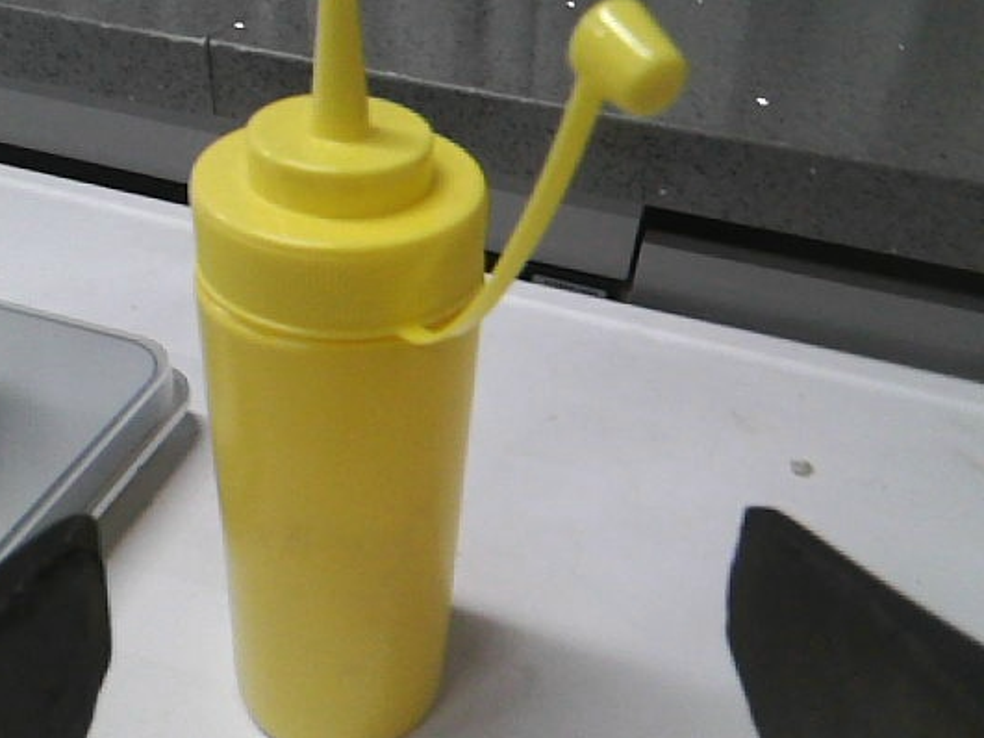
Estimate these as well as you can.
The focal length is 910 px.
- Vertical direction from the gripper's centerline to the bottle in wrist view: up
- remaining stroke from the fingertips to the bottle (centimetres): 6.9
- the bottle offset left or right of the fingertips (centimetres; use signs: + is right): -1.8
